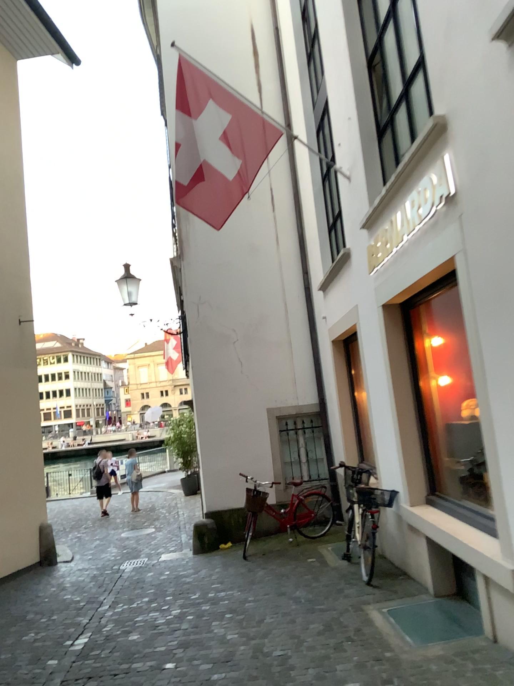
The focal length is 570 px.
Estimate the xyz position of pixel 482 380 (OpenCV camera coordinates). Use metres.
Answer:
(1.37, 0.27, 3.45)

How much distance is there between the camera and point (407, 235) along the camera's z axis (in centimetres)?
438

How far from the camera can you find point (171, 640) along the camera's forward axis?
4.69m

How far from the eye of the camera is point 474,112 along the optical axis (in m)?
3.16

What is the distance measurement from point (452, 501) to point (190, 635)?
2.41 m

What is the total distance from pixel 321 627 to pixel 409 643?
2.57ft

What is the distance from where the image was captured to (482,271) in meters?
3.36

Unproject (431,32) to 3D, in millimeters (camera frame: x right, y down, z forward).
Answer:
(1144, -1979, 3725)

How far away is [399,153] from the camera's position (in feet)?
16.2

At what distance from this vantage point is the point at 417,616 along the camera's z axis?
14.2ft

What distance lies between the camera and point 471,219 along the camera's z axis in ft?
11.0

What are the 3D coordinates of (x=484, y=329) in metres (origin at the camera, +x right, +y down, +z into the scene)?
(1.36, -0.04, 3.39)

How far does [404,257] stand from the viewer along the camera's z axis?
4480mm

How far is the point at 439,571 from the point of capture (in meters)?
4.59
